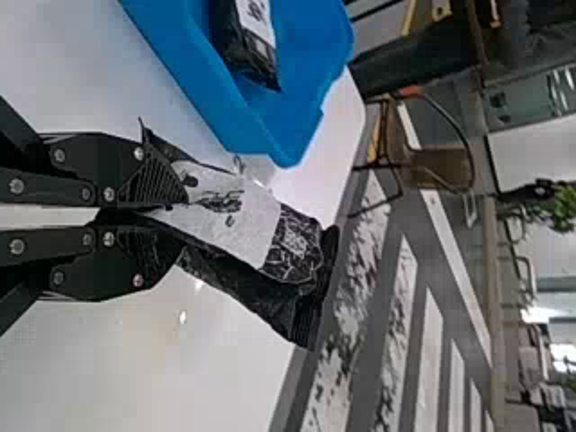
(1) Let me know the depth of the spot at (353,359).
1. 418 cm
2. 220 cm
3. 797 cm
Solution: 2
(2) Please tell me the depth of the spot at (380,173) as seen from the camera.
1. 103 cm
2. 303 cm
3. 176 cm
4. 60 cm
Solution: 2
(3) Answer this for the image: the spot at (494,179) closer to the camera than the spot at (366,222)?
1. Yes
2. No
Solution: 2
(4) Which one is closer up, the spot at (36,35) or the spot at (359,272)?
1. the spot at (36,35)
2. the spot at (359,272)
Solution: 1
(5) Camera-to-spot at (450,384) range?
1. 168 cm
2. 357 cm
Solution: 2
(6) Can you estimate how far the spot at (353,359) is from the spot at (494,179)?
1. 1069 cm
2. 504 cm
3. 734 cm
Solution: 3
